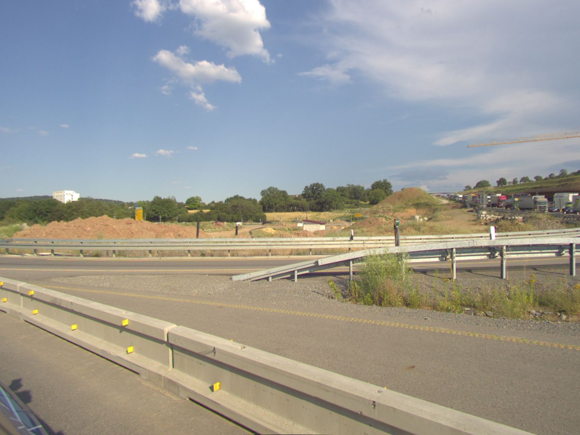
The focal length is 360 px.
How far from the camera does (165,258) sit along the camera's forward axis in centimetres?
1681

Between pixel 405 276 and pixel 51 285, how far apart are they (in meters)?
8.21

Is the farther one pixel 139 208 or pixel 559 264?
pixel 139 208

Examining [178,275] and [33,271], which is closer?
[178,275]

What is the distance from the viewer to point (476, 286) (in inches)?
345

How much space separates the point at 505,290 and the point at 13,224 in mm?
61610

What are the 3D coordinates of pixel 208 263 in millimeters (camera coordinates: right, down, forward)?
(-3340, 1833, 14803)

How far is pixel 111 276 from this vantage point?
34.2 ft

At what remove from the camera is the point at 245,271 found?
445 inches

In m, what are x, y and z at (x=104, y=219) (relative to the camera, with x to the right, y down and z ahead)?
(-27.70, 0.21, 54.29)

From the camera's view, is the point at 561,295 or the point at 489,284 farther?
the point at 489,284

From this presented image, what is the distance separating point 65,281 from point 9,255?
1569cm

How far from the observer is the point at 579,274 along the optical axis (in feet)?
31.2

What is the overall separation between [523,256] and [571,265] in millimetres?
2376

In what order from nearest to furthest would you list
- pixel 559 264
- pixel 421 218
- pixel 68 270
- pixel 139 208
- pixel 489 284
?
pixel 489 284 < pixel 559 264 < pixel 68 270 < pixel 421 218 < pixel 139 208

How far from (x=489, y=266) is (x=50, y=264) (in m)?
16.4

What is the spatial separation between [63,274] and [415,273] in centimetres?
992

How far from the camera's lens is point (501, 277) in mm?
9438

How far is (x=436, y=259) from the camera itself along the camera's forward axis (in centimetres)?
958

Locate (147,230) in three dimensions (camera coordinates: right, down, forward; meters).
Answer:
(-21.89, 1.88, 55.68)

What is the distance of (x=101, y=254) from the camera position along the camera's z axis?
788 inches

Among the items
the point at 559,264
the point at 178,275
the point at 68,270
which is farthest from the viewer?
the point at 68,270

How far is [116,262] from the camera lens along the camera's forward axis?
15.9 meters
